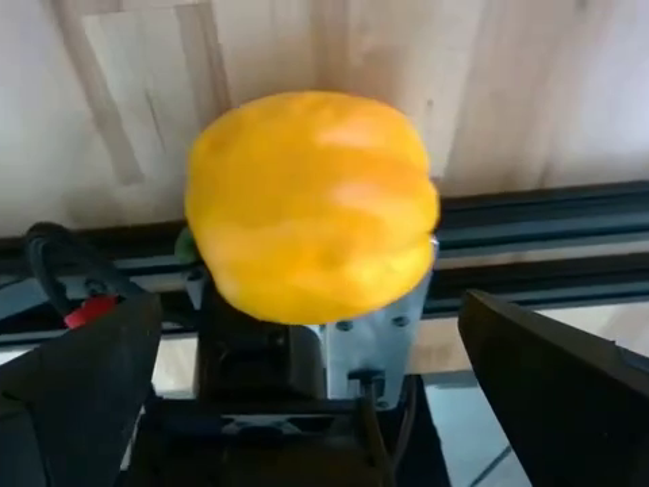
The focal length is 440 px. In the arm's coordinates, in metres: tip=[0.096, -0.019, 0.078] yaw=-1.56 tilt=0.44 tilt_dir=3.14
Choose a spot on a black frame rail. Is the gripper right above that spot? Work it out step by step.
Black frame rail: at (607, 223)
Going straight down, the gripper lands at: (316, 239)
Error right in the picture: about 0.142 m
Error up in the picture: about -0.048 m (measured parallel to the ground, though from here the point appears above the landing spot)
Picture right, in the arm's axes = (cos(yaw), sin(yaw)) = (cos(-1.56), sin(-1.56)) = (0.011, -1.000)
Picture up, in the arm's axes = (-sin(yaw), cos(yaw)) = (1.000, 0.011)
Move = error right * picture right + error up * picture up = 0.142 * (0.011, -1.000) + (-0.048) * (1.000, 0.011) = (-0.046, -0.143) m
Goal = tip + move = (0.096, -0.019) + (-0.046, -0.143) = (0.050, -0.162) m
Length of the move = sqrt((-0.046)^2 + (-0.143)^2) = 0.150 m
Lined up (within 0.02 m)? 0.150 >= 0.02, so no
